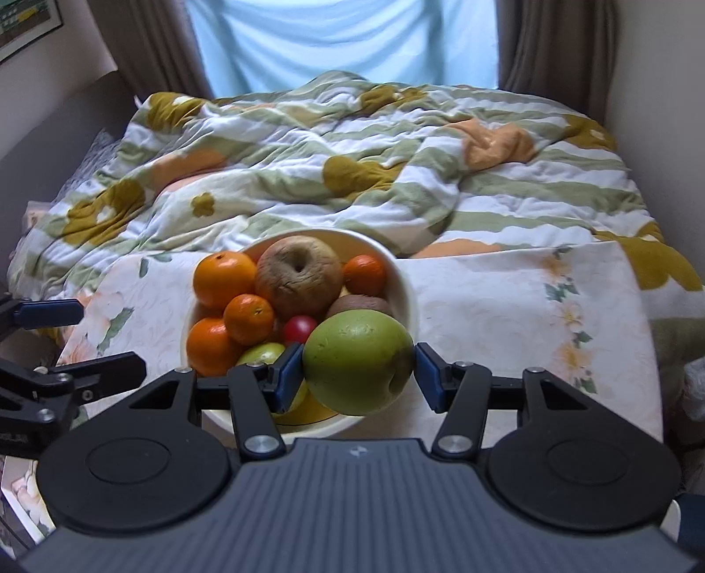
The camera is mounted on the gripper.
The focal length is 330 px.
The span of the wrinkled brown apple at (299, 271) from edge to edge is 0.062 m.
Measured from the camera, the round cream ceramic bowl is 0.291 m away.
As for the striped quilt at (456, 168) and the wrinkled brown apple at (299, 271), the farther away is the striped quilt.
